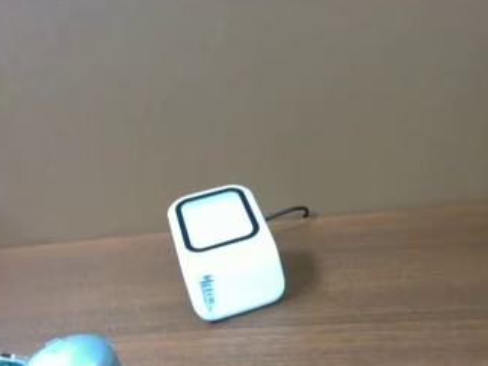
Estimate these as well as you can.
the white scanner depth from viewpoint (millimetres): 451
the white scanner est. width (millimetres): 86
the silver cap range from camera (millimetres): 160
